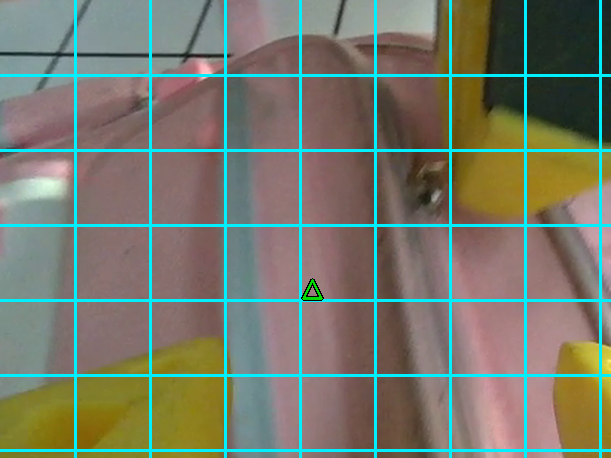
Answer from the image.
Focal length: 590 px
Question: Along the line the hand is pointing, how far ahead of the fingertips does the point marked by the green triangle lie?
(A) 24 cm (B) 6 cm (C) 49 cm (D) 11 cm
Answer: B

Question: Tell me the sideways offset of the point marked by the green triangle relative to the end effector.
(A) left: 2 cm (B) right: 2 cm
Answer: A

